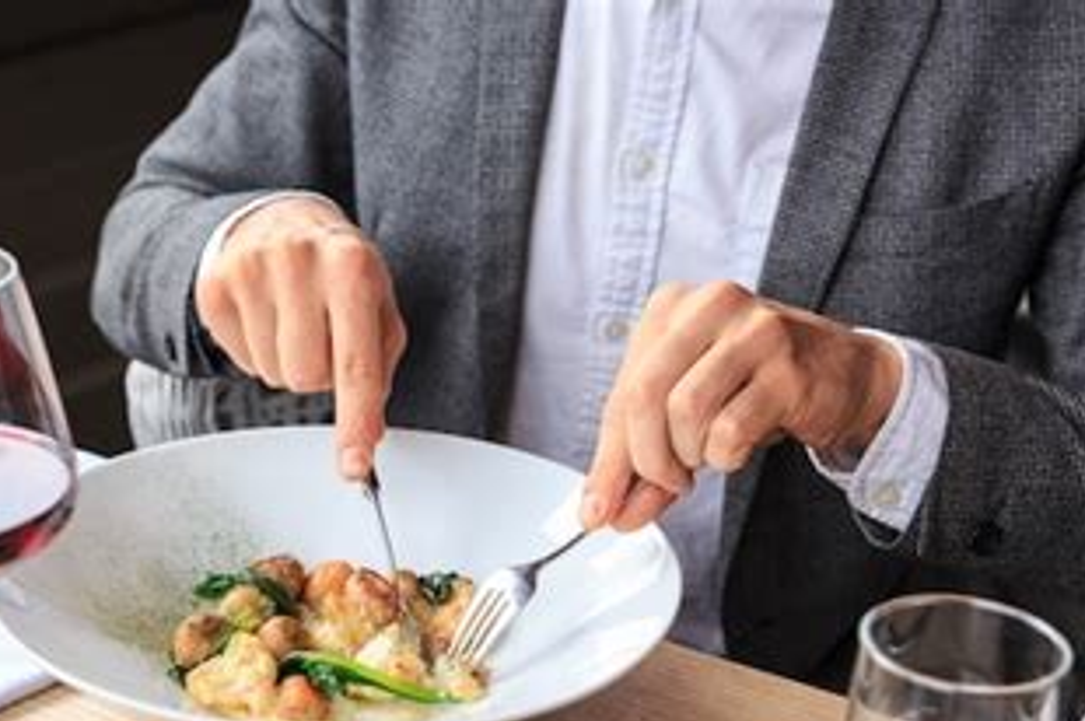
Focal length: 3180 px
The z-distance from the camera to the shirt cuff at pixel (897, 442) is 1.31 m.
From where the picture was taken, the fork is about 1.23 m away.
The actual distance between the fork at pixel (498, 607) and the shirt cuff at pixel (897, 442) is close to 0.20 m.
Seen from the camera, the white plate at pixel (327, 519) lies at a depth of 1.31 m.
